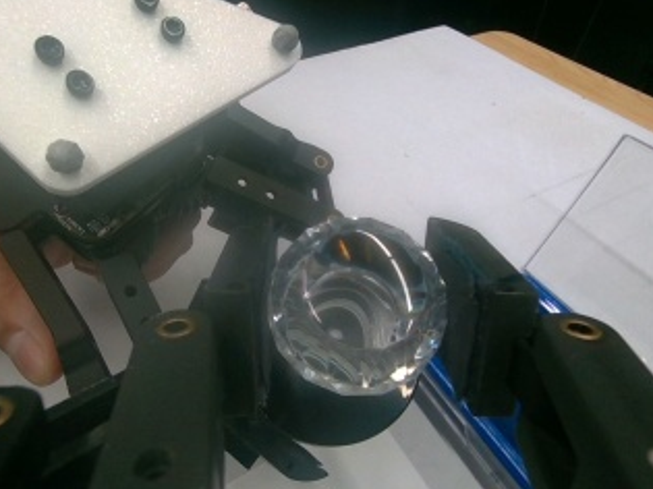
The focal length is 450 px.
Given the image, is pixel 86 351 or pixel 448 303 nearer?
pixel 448 303

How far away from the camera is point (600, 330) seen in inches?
2.76

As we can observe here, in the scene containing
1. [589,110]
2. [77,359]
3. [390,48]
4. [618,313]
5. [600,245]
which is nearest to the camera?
[77,359]

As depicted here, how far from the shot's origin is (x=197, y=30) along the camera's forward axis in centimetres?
9.0

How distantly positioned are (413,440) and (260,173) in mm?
134

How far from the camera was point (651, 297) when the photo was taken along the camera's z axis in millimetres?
258

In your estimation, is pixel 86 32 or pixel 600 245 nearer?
pixel 86 32

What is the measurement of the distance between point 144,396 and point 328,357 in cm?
3.5

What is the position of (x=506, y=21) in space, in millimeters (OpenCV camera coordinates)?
(533, -661, 1338)

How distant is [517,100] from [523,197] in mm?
142

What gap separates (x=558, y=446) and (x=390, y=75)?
1.395 ft

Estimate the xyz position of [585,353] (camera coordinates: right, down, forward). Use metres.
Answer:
(0.037, 0.015, 0.065)

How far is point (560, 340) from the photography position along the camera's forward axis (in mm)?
67

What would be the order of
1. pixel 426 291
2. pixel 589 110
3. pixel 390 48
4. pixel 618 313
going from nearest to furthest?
pixel 426 291 < pixel 618 313 < pixel 589 110 < pixel 390 48

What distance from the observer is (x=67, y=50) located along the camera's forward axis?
0.079m

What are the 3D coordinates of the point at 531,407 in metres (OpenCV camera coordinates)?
(0.033, 0.026, 0.073)

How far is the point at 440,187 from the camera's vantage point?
0.324 metres

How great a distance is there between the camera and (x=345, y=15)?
48.75 inches

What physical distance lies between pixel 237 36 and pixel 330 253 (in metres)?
0.050

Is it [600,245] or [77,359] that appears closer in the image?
[77,359]

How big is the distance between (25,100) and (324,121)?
0.321m

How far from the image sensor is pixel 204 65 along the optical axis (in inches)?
3.53

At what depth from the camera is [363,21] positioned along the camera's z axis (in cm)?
128.9
